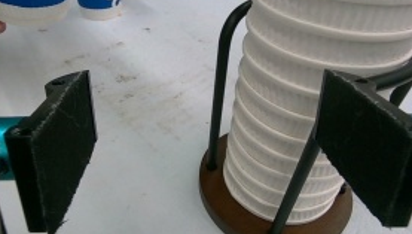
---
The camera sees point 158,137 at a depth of 0.272 metres.
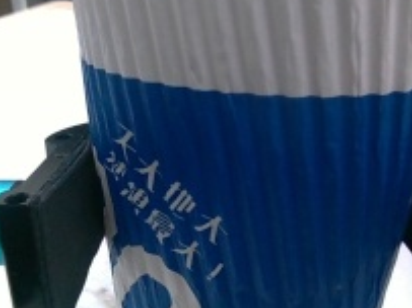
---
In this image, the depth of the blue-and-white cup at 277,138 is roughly 0.058 metres.
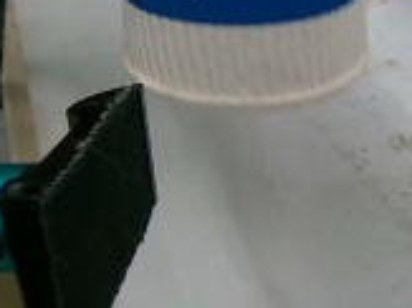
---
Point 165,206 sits 0.268 metres from the camera.
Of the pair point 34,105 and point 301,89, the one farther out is point 34,105.
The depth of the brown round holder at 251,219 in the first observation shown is 0.208 metres.
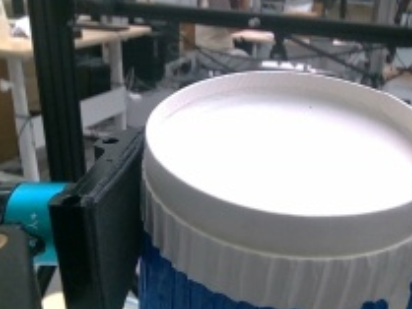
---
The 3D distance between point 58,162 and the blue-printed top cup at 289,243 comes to 1.355 metres.
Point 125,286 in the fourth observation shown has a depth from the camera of 0.087 metres.
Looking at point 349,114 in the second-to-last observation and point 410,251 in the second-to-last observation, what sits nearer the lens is point 410,251 in the second-to-last observation.
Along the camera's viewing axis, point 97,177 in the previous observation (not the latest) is 0.088 metres out.
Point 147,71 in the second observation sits 0.060 metres from the camera.
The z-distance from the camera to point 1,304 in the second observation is 0.209 metres.
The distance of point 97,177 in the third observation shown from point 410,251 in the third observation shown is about 0.174 metres.
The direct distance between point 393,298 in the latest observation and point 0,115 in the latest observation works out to 2.654 metres.
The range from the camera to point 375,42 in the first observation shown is 0.126 metres.
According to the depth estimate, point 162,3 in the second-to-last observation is 0.143 metres from the camera.
